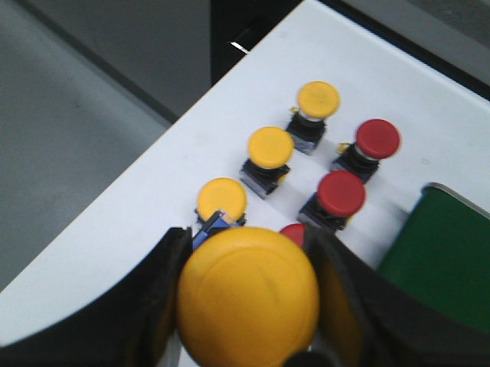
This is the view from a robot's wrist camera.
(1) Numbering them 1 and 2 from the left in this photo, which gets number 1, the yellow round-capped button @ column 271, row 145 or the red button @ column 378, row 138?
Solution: the yellow round-capped button
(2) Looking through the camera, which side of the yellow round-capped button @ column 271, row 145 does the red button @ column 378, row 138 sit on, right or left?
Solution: right
